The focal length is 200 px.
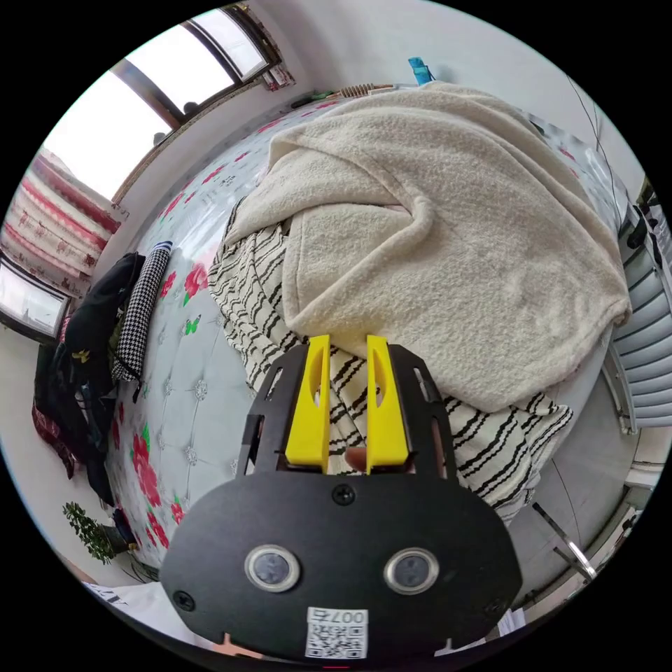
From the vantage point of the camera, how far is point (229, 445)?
0.301m

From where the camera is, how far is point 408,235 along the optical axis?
202 mm

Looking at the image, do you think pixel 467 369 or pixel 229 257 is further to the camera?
pixel 229 257

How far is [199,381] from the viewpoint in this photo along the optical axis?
360mm

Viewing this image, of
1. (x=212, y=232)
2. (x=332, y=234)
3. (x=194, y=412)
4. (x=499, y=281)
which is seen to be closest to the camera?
(x=499, y=281)

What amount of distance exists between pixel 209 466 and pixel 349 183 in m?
0.558

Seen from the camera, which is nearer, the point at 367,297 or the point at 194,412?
the point at 367,297

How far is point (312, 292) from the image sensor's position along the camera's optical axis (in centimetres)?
23.9

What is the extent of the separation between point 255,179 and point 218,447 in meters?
0.866

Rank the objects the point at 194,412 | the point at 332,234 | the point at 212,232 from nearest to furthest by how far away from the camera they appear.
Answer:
the point at 332,234 → the point at 194,412 → the point at 212,232

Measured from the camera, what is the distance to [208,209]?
618 mm

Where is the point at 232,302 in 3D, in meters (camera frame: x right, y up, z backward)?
(-0.206, 0.078, -0.344)

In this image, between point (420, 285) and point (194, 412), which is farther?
point (194, 412)

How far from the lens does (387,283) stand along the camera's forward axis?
21.0 centimetres

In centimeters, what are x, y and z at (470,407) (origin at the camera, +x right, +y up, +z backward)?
(15.3, -7.4, -18.9)

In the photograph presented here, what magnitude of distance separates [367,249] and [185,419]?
1.635ft

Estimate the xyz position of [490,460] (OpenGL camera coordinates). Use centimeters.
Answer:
(17.0, -13.1, -15.5)

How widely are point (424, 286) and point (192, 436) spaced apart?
20.21 inches

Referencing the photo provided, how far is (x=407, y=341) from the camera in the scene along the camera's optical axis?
0.204 meters

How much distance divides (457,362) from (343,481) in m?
0.187

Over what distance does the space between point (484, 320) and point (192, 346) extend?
1.812 ft

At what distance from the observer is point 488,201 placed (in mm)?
164

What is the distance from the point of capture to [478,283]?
18.5 cm
